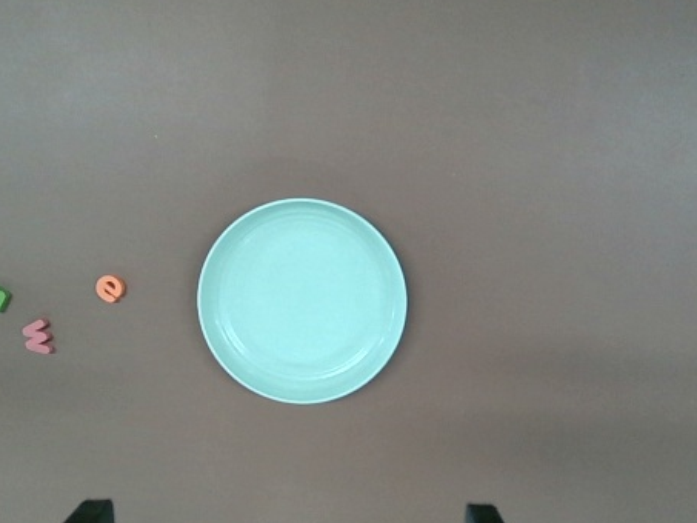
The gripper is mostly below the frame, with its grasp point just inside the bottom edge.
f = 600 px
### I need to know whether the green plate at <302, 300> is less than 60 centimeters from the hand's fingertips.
Yep

